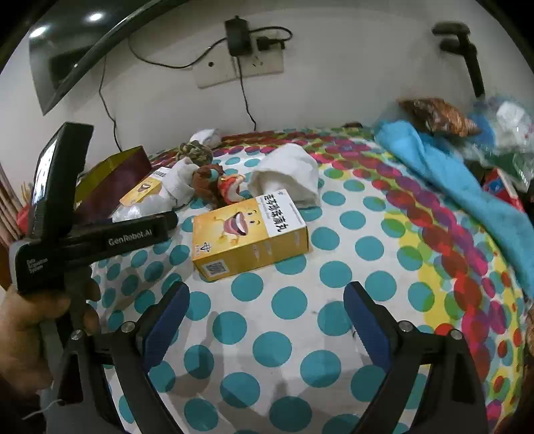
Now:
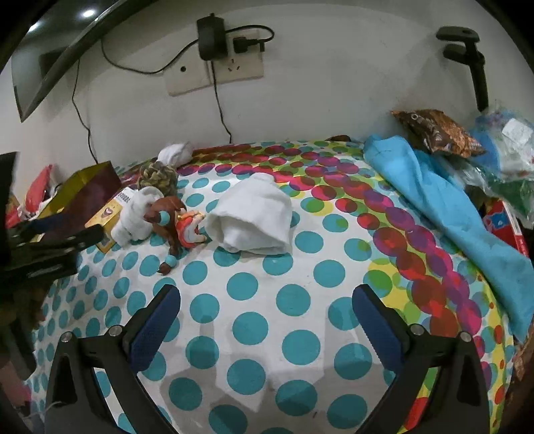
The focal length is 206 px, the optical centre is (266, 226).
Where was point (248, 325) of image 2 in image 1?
[288, 259]
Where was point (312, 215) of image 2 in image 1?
[334, 180]
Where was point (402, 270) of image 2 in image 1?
[412, 219]
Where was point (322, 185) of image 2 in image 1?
[340, 159]
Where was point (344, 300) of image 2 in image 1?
[366, 239]
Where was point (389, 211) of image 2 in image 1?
[398, 178]
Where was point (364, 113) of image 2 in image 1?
[373, 102]
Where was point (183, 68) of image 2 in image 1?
[210, 64]
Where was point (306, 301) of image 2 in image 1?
[334, 242]
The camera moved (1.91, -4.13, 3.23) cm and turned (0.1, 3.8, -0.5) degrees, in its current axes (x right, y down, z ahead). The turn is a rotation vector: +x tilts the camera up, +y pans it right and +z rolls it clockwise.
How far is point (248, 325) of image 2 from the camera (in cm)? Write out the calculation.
In image 1: (288, 259)
Lens distortion: too large to triangulate
Depth: about 13.0 cm
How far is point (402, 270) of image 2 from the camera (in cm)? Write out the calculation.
In image 1: (412, 219)
Lens distortion: too large to triangulate
Depth: about 13.9 cm
